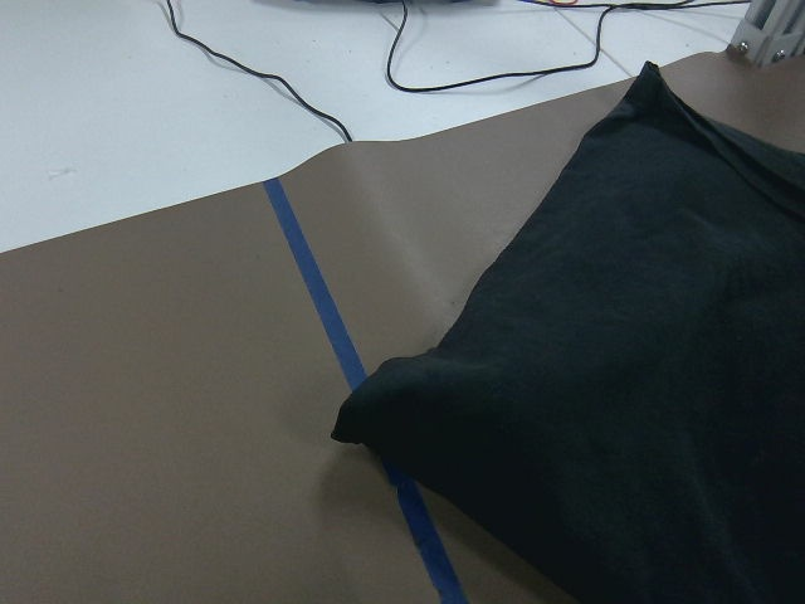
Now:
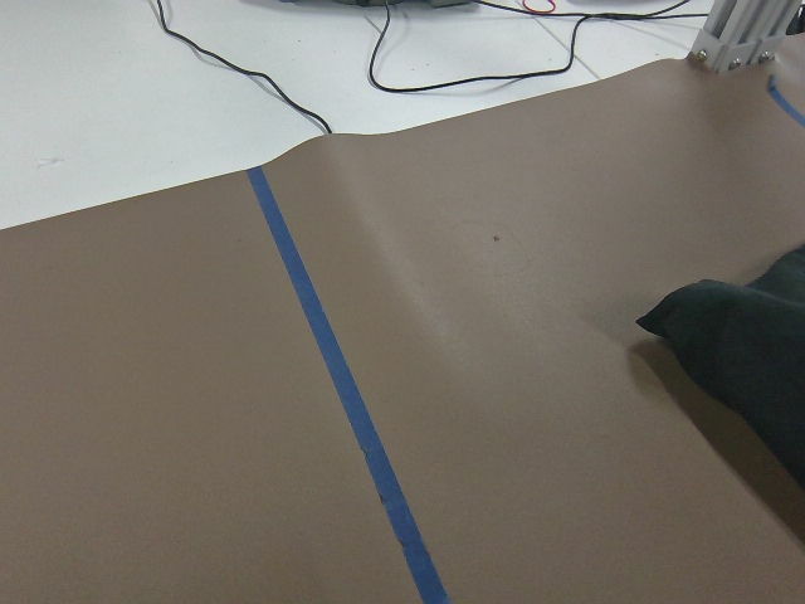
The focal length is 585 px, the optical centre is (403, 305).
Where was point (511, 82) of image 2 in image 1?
[535, 78]
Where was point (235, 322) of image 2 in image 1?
[255, 348]
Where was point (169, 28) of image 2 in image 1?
[180, 31]
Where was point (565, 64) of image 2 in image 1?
[591, 59]
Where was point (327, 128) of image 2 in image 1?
[345, 133]
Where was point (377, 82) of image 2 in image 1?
[396, 82]
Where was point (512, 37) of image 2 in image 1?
[534, 31]
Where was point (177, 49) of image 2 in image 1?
[189, 52]
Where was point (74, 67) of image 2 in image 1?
[85, 74]
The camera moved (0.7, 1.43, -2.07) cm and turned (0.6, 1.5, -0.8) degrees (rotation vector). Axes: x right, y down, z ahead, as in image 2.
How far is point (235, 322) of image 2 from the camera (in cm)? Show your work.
Match in image 1: (255, 348)
Lens distortion: small
With the camera's turn undone = (255, 348) rotated by (-0.6, -1.5, 0.8) degrees = (238, 352)
Shift in y = 352 - 322 = 30 px
Pixels from centre = 352 - 305 = 47 px
Depth = (focal length * move down - pixels from centre * move ahead) / shift = (585 * 1.43 - 47 * (-2.07)) / 30 = (836.55 - (-97.29)) / 30 = 933.84 / 30 = 31.1 cm
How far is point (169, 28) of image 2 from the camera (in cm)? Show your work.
Match in image 1: (180, 31)
Lens distortion: small
With the camera's turn undone = (180, 31) rotated by (-0.6, -1.5, 0.8) degrees = (167, 32)
Shift in y = 32 - 28 = 4 px, too small to triangulate
Depth ≈ 67.7 cm
